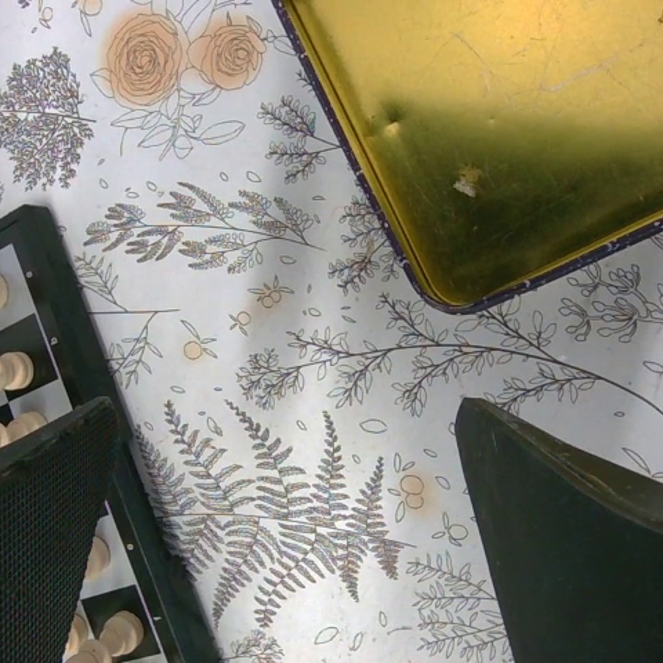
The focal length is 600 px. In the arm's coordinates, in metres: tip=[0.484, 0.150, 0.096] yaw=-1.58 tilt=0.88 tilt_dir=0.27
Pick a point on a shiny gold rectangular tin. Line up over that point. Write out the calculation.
Shiny gold rectangular tin: at (551, 120)
Going straight down, the gripper lands at: (365, 374)
Gap right in the picture ≈ 0.067 m
Gap up in the picture ≈ 0.090 m
Picture right, in the arm's axes = (cos(yaw), sin(yaw)) = (cos(-1.58), sin(-1.58)) = (-0.009, -1.000)
Picture up, in the arm's axes = (-sin(yaw), cos(yaw)) = (1.000, -0.009)
Move = gap right · picture right + gap up · picture up = 0.067 · (-0.009, -1.000) + 0.090 · (1.000, -0.009) = (0.089, -0.068) m
Goal = tip + move = (0.484, 0.150) + (0.089, -0.068) = (0.573, 0.082) m
Distance to move = √(0.089² + (-0.068)²) = 0.112 m
Already lined up (within 0.02 m)? 0.112 ≥ 0.02, so no
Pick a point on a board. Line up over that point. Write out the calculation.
Board: at (39, 325)
Going straight down, the gripper lands at: (365, 374)
Gap right in the picture ≈ -0.142 m
Gap up in the picture ≈ 0.020 m
Picture right, in the arm's axes = (cos(yaw), sin(yaw)) = (cos(-1.58), sin(-1.58)) = (-0.009, -1.000)
Picture up, in the arm's axes = (-sin(yaw), cos(yaw)) = (1.000, -0.009)
Move = gap right · picture right + gap up · picture up = -0.142 · (-0.009, -1.000) + 0.020 · (1.000, -0.009) = (0.021, 0.142) m
Goal = tip + move = (0.484, 0.150) + (0.021, 0.142) = (0.505, 0.292) m
Distance to move = √(0.021² + 0.142²) = 0.144 m
Already lined up (within 0.02 m)? 0.144 ≥ 0.02, so no
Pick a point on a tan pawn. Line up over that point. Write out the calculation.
Tan pawn: at (120, 636)
Going straight down, the gripper lands at: (365, 374)
Gap right in the picture ≈ -0.101 m
Gap up in the picture ≈ -0.112 m
Picture right, in the arm's axes = (cos(yaw), sin(yaw)) = (cos(-1.58), sin(-1.58)) = (-0.009, -1.000)
Picture up, in the arm's axes = (-sin(yaw), cos(yaw)) = (1.000, -0.009)
Move = gap right · picture right + gap up · picture up = -0.101 · (-0.009, -1.000) + (-0.112) · (1.000, -0.009) = (-0.111, 0.102) m
Goal = tip + move = (0.484, 0.150) + (-0.111, 0.102) = (0.373, 0.252) m
Distance to move = √((-0.111)² + 0.102²) = 0.151 m
Already lined up (within 0.02 m)? 0.151 ≥ 0.02, so no
